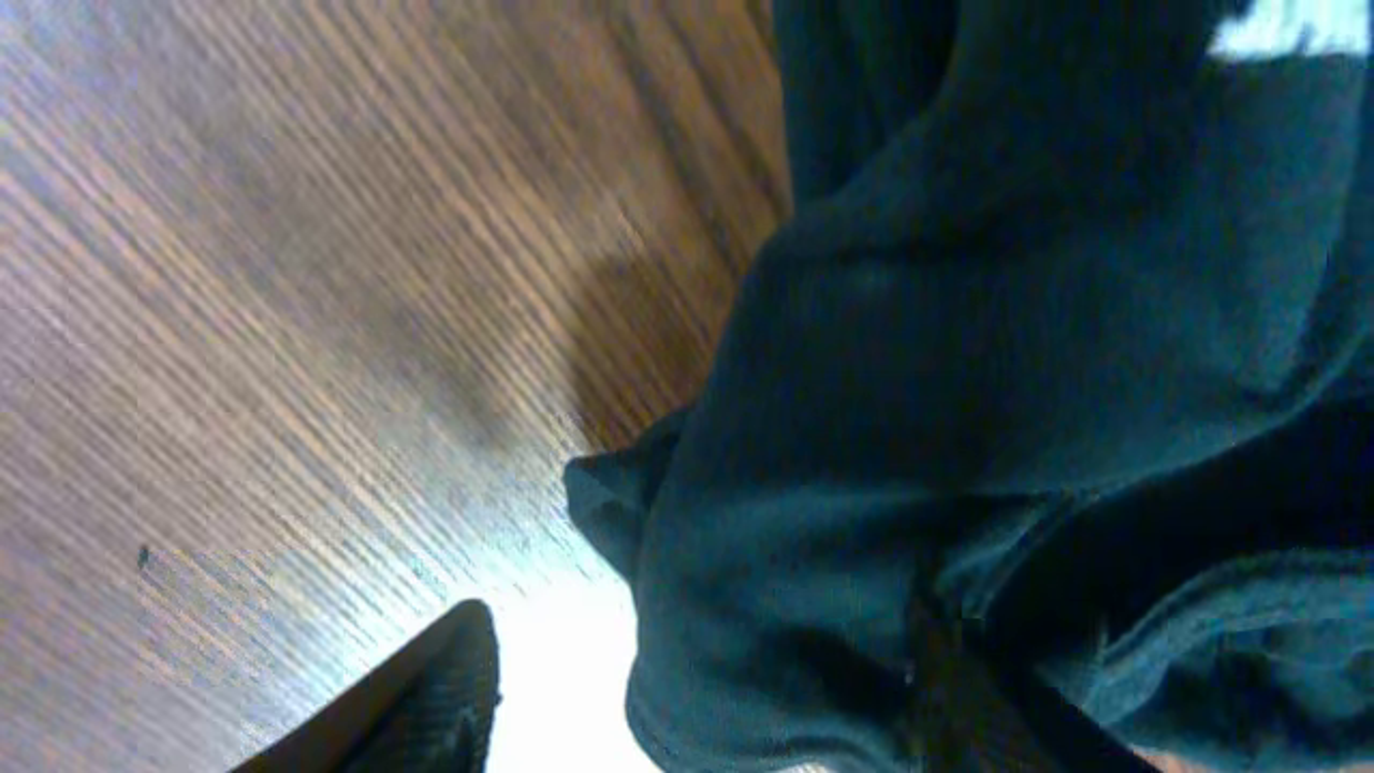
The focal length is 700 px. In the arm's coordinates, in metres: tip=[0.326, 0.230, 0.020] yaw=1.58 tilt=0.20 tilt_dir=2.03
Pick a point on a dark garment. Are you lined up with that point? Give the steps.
Dark garment: pixel (1027, 417)
Going straight down, the gripper lands at: (679, 639)
Error right in the image ~ 0.039 m
Error up in the image ~ 0.034 m
Image right, in the arm's axes = (cos(yaw), sin(yaw)) = (cos(1.58), sin(1.58)) = (-0.009, 1.000)
Image up, in the arm's axes = (-sin(yaw), cos(yaw)) = (-1.000, -0.009)
Move = error right * image right + error up * image up = 0.039 * (-0.009, 1.000) + 0.034 * (-1.000, -0.009) = (-0.034, 0.039) m
New position = tip + move = (0.326, 0.230) + (-0.034, 0.039) = (0.292, 0.269) m
Distance to move = sqrt((-0.034)**2 + 0.039**2) = 0.052 m
Lined up (within 0.02 m)? 0.052 >= 0.02, so no
